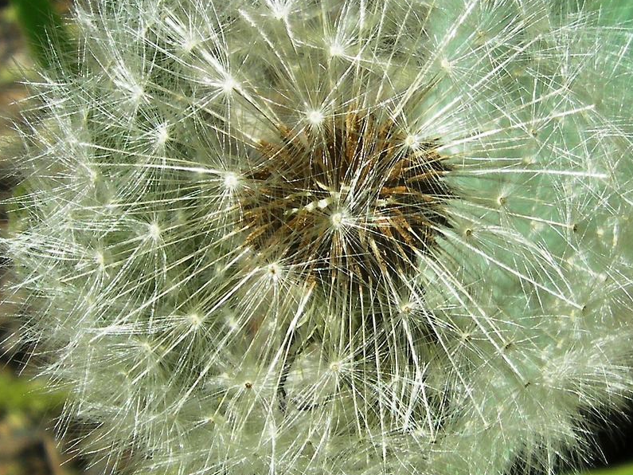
* **Distance (the fluffy white sphere seen at (343, 209), the brown seed center seen at (345, 200)):** 1 millimeter
* **the spot at (461, 158) camera range:** 93 millimeters
* **the brown seed center depth value:** 92 millimeters
* **the fluffy white sphere camera depth:** 91 millimeters
* **the spot at (200, 386) depth (from camera):** 90 millimeters
* **direct distance the spot at (200, 386)–the spot at (611, 233):** 31 millimeters
